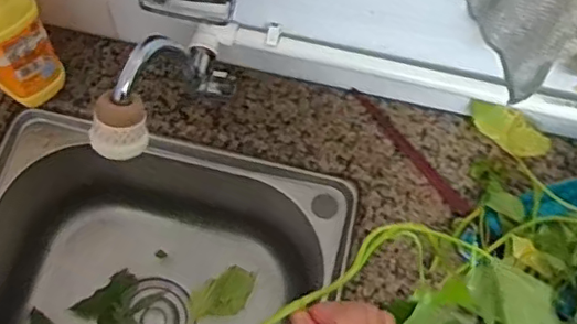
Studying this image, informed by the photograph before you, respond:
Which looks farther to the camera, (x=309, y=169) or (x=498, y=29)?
(x=309, y=169)

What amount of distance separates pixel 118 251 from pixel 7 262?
14.5cm

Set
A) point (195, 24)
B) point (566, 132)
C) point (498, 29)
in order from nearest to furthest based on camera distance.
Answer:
point (498, 29) < point (195, 24) < point (566, 132)

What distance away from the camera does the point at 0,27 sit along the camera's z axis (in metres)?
0.575

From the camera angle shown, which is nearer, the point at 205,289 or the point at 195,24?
the point at 205,289

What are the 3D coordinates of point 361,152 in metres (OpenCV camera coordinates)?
(0.082, -0.012, 0.751)

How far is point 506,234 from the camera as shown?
2.237ft

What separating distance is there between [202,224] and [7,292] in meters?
0.262

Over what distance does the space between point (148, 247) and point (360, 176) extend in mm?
308

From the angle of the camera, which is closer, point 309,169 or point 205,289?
point 205,289

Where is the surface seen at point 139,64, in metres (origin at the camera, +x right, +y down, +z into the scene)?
(-0.125, -0.082, 0.520)

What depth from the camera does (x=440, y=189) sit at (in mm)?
738

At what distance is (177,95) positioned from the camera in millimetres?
755

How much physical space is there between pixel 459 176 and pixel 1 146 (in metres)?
0.528

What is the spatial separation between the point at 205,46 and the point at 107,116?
20.6cm

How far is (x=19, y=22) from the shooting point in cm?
58.7

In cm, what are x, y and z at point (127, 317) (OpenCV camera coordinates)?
(-20.5, 19.7, 80.1)

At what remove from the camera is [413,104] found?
78.0cm

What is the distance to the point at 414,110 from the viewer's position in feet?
2.549

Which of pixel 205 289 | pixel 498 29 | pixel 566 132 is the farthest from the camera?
pixel 566 132

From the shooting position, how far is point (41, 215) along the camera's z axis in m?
0.801

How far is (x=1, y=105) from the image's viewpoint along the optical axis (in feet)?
2.363

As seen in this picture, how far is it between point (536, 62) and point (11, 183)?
0.566 m
